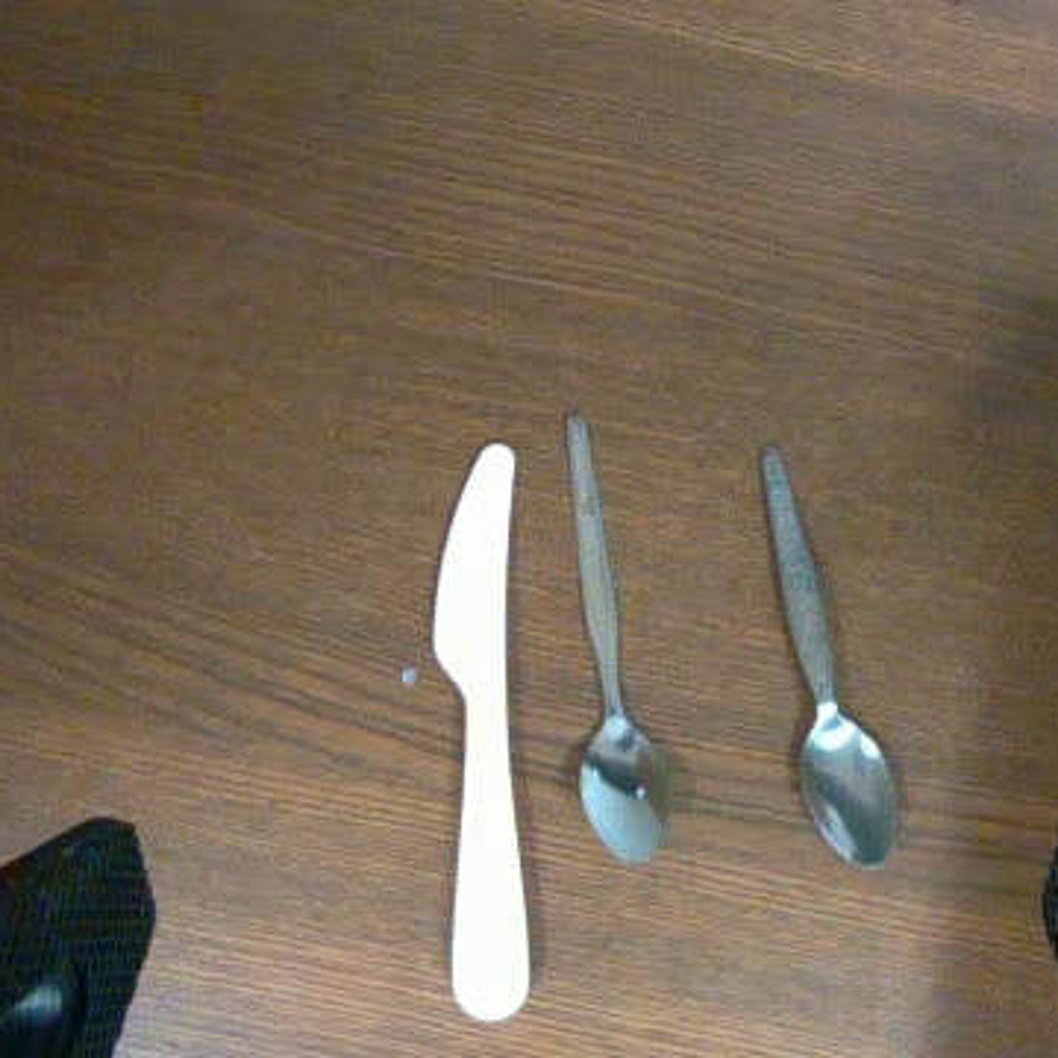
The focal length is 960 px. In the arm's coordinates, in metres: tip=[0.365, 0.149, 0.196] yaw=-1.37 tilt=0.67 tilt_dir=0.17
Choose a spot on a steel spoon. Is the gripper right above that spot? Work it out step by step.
Steel spoon: pixel (847, 780)
Spot straight below the gripper: (586, 780)
Offset right in the picture ≈ 0.082 m
Offset up in the picture ≈ 0.000 m
Picture right, in the arm's axes = (cos(yaw), sin(yaw)) = (cos(-1.37), sin(-1.37)) = (0.199, -0.980)
Picture up, in the arm's axes = (-sin(yaw), cos(yaw)) = (0.980, 0.199)
Move = offset right × picture right + offset up × picture up = 0.082 × (0.199, -0.980) + 0.000 × (0.980, 0.199) = (0.016, -0.080) m
Goal = tip + move = (0.365, 0.149) + (0.016, -0.080) = (0.381, 0.069) m
Distance to move = √(0.016² + (-0.080)²) = 0.082 m
Lined up (within 0.02 m)? 0.082 ≥ 0.02, so no
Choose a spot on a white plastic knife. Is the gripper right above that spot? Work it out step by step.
White plastic knife: pixel (468, 606)
Spot straight below the gripper: (586, 780)
Offset right in the picture ≈ -0.038 m
Offset up in the picture ≈ 0.054 m
Picture right, in the arm's axes = (cos(yaw), sin(yaw)) = (cos(-1.37), sin(-1.37)) = (0.199, -0.980)
Picture up, in the arm's axes = (-sin(yaw), cos(yaw)) = (0.980, 0.199)
Move = offset right × picture right + offset up × picture up = -0.038 × (0.199, -0.980) + 0.054 × (0.980, 0.199) = (0.045, 0.048) m
Goal = tip + move = (0.365, 0.149) + (0.045, 0.048) = (0.410, 0.197) m
Distance to move = √(0.045² + 0.048²) = 0.066 m
Lined up (within 0.02 m)? 0.066 ≥ 0.02, so no
